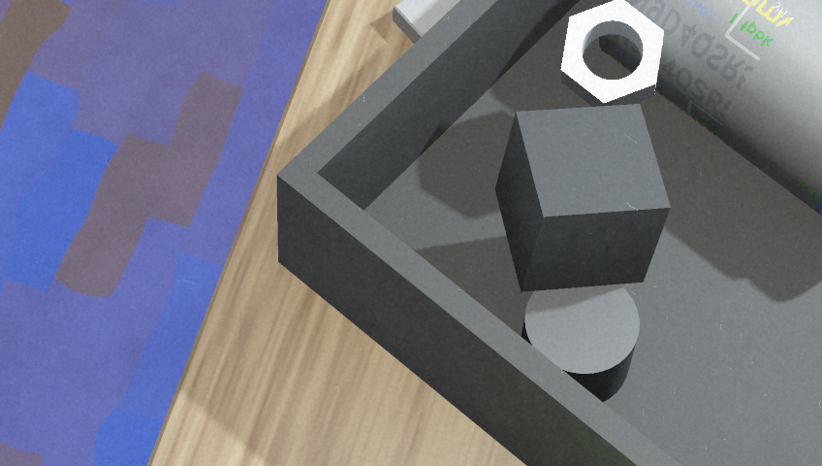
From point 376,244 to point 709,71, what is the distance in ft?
0.531

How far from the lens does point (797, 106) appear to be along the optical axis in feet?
3.327

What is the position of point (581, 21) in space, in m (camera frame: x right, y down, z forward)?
(0.069, -0.085, 1.021)

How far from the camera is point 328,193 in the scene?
3.225 ft

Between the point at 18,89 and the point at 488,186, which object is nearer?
the point at 488,186

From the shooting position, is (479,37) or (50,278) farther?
(50,278)

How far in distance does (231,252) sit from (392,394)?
3.65 inches

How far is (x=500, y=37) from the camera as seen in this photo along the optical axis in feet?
3.479

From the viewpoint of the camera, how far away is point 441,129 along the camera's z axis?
3.529 feet

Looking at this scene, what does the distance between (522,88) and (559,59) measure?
2.2 cm

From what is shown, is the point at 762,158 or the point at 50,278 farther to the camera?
the point at 50,278

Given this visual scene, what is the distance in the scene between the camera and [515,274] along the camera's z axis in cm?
105.1

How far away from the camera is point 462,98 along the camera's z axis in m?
1.072

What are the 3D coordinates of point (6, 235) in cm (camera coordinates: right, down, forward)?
(-27.8, 0.2, 173.6)

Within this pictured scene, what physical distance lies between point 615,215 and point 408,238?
4.62 inches

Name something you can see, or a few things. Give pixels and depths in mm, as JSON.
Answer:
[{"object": "nut", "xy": [616, 24], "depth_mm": 1026}, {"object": "cube", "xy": [581, 197], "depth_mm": 970}]

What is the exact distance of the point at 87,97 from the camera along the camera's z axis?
1789 millimetres

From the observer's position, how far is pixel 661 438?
1.019 metres
